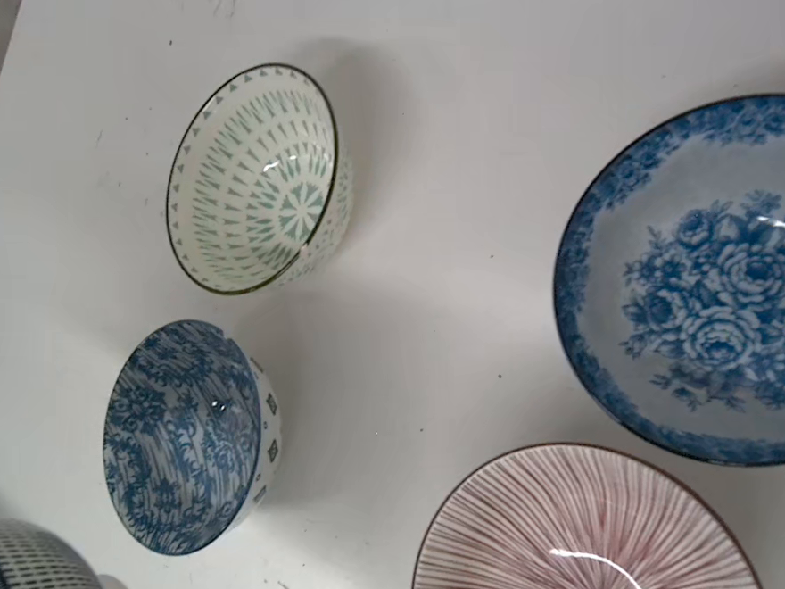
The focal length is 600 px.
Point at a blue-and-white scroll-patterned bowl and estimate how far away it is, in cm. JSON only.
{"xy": [766, 268], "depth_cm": 23.4}
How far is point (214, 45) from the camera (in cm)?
43.0
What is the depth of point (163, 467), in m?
0.366
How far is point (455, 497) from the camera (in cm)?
22.2
